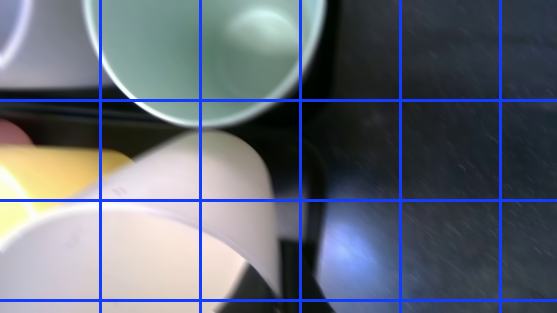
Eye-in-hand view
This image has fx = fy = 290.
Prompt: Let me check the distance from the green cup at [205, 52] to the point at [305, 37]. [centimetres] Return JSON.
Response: {"answer_cm": 5}

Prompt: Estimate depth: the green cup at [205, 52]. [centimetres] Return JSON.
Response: {"answer_cm": 15}

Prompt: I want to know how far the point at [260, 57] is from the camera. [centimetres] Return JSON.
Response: {"answer_cm": 16}

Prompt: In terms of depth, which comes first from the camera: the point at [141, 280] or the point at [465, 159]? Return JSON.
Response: {"answer": "point at [141, 280]"}

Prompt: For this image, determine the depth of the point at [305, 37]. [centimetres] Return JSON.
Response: {"answer_cm": 15}

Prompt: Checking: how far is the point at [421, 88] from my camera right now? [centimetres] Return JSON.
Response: {"answer_cm": 15}

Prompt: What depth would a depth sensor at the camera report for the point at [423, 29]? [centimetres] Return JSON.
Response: {"answer_cm": 15}

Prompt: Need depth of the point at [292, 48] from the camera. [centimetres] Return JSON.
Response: {"answer_cm": 16}

